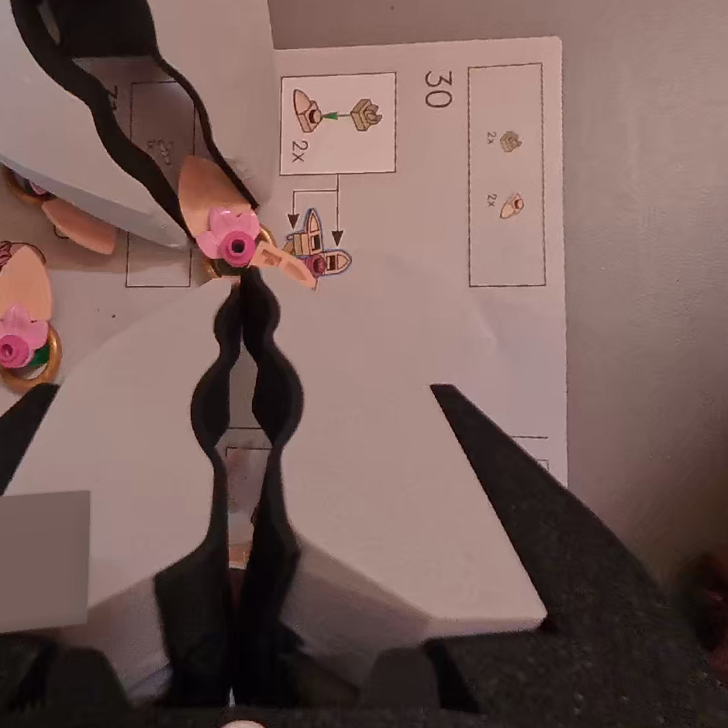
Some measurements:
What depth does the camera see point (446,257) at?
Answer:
16 cm
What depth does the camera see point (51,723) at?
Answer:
5 cm
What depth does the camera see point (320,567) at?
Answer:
7 cm
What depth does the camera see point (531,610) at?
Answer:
7 cm
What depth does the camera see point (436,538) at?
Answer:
8 cm
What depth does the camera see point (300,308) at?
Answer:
11 cm
